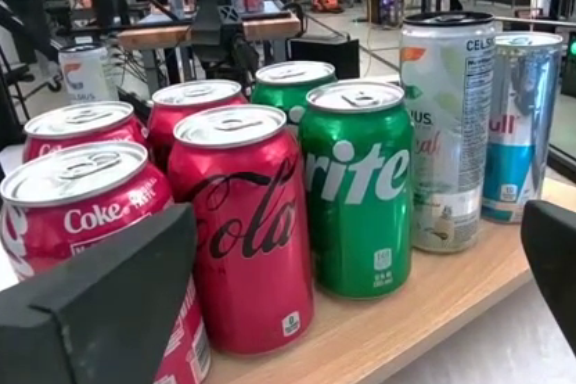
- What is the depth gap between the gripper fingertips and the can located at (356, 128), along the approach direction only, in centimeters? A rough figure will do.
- 13 cm
